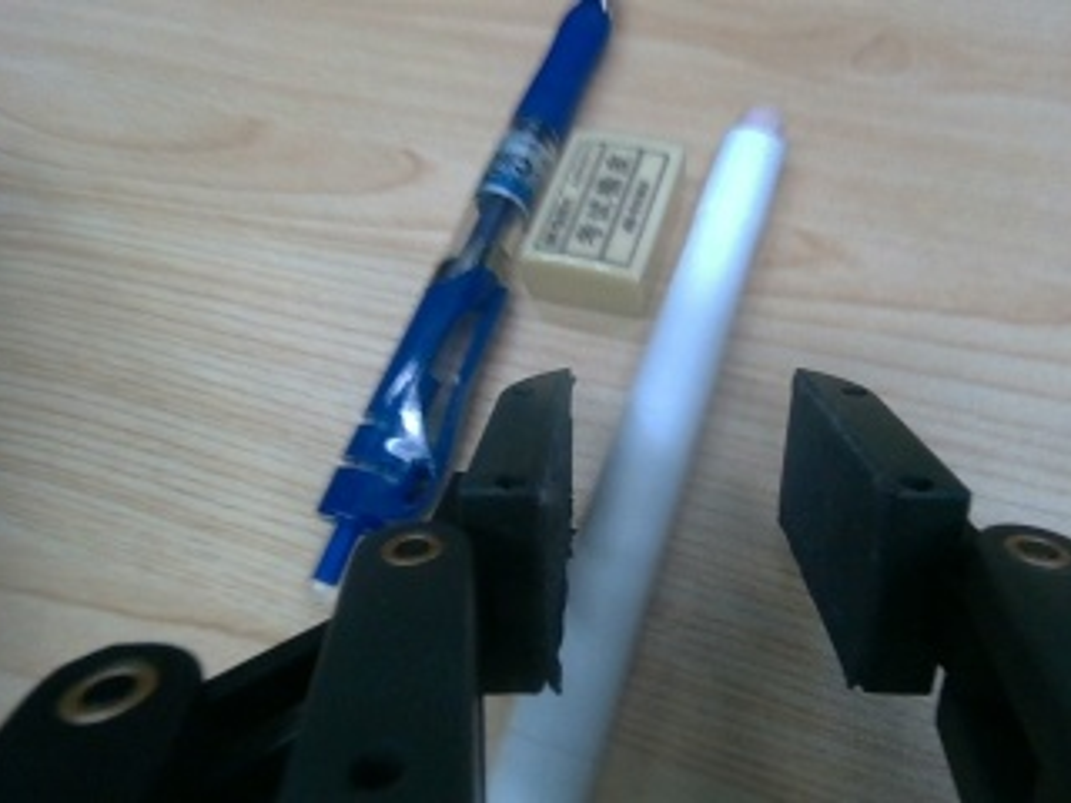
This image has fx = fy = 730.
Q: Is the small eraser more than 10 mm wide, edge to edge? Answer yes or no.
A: yes
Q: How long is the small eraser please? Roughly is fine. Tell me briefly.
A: Physically, the small eraser is about 33 mm in length.
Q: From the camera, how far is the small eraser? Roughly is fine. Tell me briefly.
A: From where the picture was taken, the small eraser is about 130 mm away.
